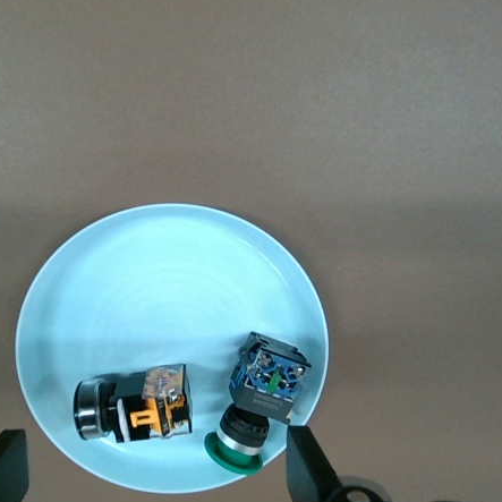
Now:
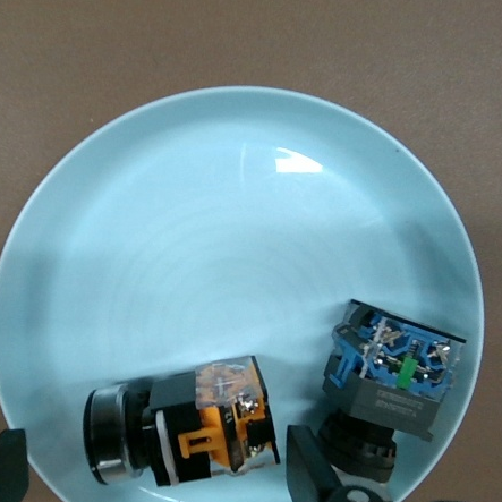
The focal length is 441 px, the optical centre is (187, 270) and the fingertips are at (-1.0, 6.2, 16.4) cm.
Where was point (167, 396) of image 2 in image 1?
[125, 389]
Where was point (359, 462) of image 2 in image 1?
[243, 435]
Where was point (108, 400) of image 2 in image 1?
[89, 388]
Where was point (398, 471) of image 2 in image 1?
[268, 440]
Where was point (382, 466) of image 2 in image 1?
[256, 437]
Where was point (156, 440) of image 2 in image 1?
[117, 416]
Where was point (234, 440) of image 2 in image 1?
[164, 418]
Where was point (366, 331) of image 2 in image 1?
[253, 355]
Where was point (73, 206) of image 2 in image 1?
[72, 265]
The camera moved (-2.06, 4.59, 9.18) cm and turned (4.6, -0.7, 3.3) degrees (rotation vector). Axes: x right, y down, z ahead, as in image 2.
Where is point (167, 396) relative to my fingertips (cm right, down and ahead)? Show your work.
Same point in image 1: (125, 389)
Lens distortion: small
Without the rotation = (125, 389) rotated by (-4.6, 0.7, -3.3) degrees = (137, 431)
Parallax in y = 431 - 396 = 35 px
Pixels from centre = 431 - 270 = 161 px
Depth = (focal length * move down - pixels from centre * move ahead) / parallax = (441 * 4.59 - 161 * 9.18) / 35 = (2024.19 - 1477.98) / 35 = 546.21 / 35 = 15.6 cm
Right of the camera = (x - centre x) * depth / focal length = (167 - 187) * 15.6 / 441 = -0.7 cm
Down from the camera = (y - centre y) * depth / focal length = (396 - 270) * 15.6 / 441 = 4.5 cm
From the fingertips = (right, down, depth) - fingertips = (-0.7, 4.5, 15.6) - (-1.0, 6.2, 16.4) = (0.3, -1.7, -0.8) cm
Between the fingers? no
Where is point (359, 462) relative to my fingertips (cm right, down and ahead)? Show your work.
Same point in image 1: (243, 435)
Lens distortion: small
Without the rotation = (243, 435) rotated by (-4.6, 0.7, -3.3) degrees = (261, 473)
Parallax in x = 261 - 359 = -98 px
Pixels from centre = 261 - 187 = 74 px
Depth = (focal length * move right - pixels from centre * move ahead) / parallax = (441 * (-2.06) - 74 * 9.18) / (-98) = (-908.46 - 679.32) / (-98) = -1587.78 / (-98) = 16.2 cm
Right of the camera ≈ 6.4 cm
Down from the camera ≈ 7.2 cm
From the fingertips = (right, down, depth) - fingertips = (6.4, 7.2, 16.2) - (-1.0, 6.2, 16.4) = (7.4, 1.0, -0.2) cm
Between the fingers? no
